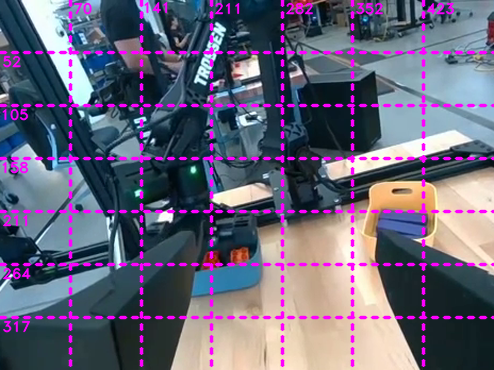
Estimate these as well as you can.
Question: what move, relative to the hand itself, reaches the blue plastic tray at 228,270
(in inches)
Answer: left 2.2 inches / down 9.6 inches / forward 13.7 inches

